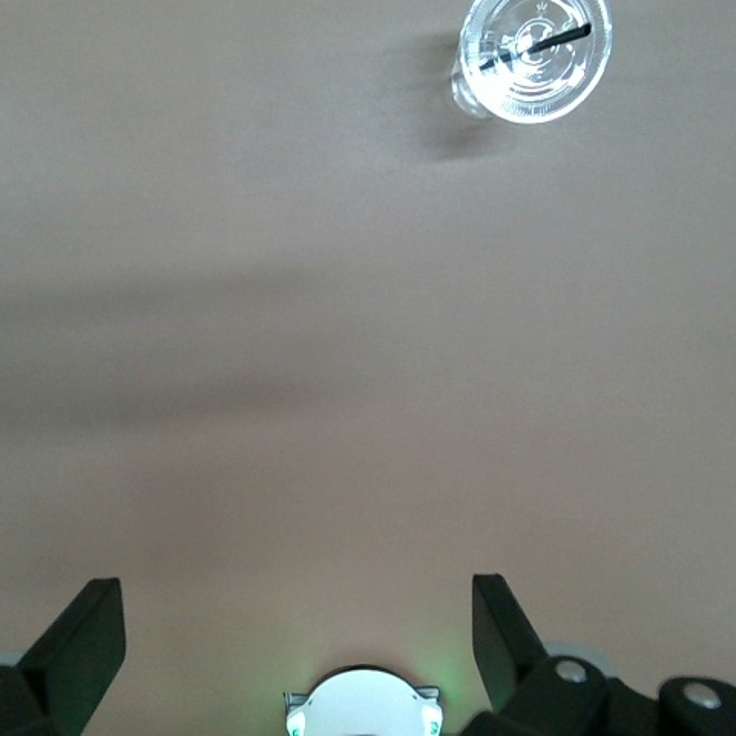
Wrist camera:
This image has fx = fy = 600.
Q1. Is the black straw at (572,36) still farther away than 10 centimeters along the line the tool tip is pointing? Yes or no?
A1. Yes.

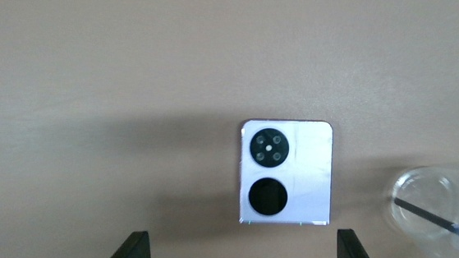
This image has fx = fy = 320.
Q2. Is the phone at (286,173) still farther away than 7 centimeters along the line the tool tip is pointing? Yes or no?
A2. Yes.

